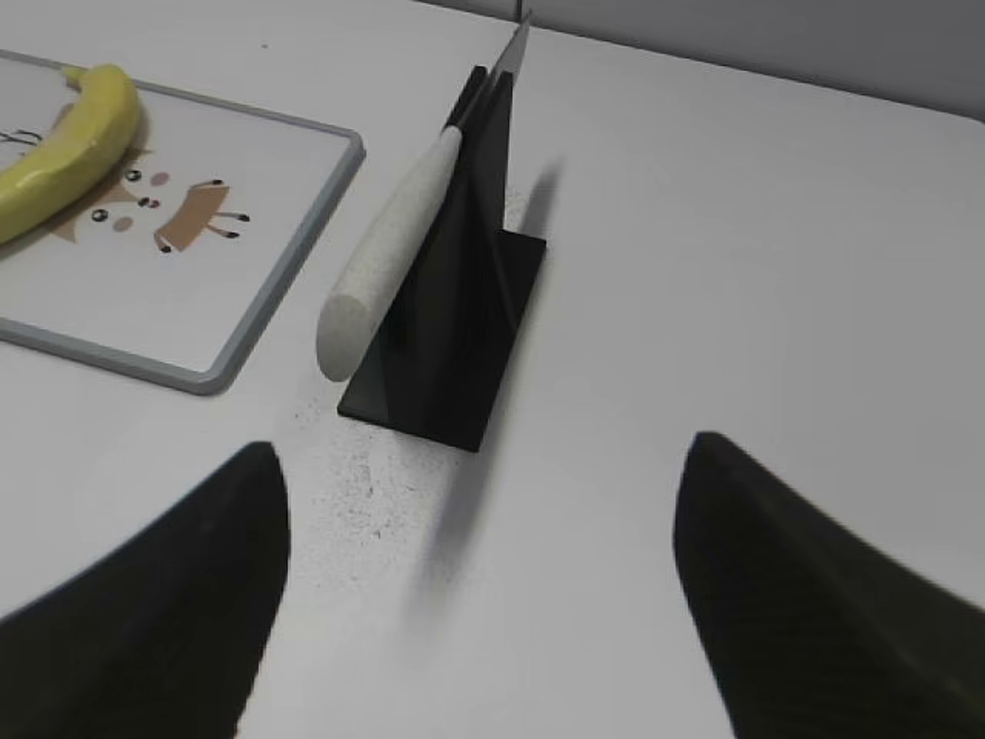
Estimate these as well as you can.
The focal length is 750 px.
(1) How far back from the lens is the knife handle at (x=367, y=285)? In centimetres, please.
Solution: About 25.8 cm
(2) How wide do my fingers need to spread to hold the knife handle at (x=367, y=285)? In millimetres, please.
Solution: About 20 mm
